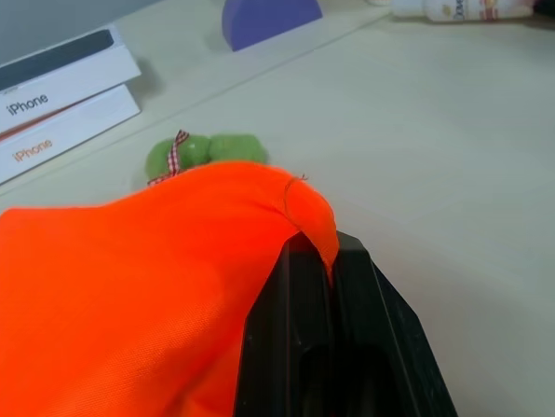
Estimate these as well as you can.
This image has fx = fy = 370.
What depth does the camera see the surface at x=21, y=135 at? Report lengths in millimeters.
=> roughly 309mm
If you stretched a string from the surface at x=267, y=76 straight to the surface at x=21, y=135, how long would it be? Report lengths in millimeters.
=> roughly 213mm
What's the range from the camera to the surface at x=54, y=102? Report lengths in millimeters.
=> roughly 313mm
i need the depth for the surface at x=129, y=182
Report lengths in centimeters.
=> roughly 26.0cm
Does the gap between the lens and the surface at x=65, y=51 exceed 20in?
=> nope
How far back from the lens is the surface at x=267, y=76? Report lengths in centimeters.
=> roughly 32.3cm
